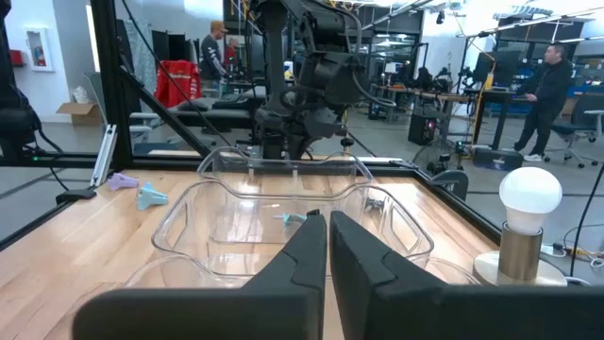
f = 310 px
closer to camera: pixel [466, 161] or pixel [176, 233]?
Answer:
pixel [176, 233]
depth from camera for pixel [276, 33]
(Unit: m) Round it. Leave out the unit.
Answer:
0.7
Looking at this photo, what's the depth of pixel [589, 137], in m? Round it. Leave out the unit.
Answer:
3.7
